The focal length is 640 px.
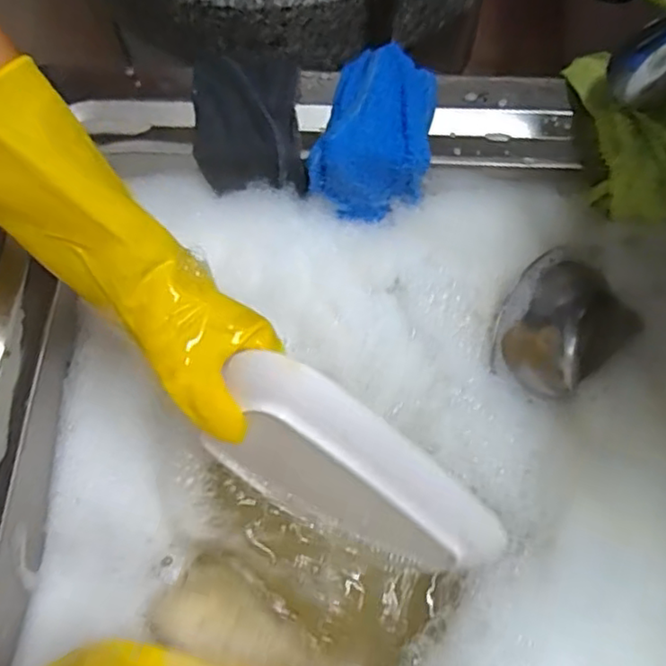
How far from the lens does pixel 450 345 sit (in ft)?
1.552

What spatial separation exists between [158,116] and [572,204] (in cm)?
32.1

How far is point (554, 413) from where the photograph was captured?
0.448 m

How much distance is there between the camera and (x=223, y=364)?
361 mm

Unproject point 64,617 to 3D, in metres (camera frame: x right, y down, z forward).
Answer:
(-0.180, 0.190, 0.429)

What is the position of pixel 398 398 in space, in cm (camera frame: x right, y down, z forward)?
(4.8, 4.7, 46.6)

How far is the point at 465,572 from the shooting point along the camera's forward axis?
44.0 centimetres

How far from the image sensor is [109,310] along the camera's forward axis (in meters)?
0.361

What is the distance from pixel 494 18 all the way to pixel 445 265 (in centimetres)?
86.6

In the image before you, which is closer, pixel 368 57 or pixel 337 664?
pixel 337 664

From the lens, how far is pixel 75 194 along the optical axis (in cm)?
31.6

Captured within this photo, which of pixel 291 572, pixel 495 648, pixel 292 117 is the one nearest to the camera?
pixel 495 648

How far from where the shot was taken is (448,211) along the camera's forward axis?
48.5cm

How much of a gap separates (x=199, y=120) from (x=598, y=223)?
1.003 feet

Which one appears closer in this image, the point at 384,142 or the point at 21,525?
the point at 21,525

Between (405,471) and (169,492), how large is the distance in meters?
0.174

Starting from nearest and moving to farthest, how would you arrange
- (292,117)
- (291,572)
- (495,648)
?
(495,648) → (291,572) → (292,117)

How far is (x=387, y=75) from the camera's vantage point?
18.06 inches

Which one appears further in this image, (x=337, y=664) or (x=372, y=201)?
(x=372, y=201)

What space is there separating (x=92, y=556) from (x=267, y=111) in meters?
0.340

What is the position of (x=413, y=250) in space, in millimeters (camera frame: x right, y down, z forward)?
(61, -63, 488)

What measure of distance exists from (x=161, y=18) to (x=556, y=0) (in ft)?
2.189

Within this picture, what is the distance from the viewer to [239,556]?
0.436m
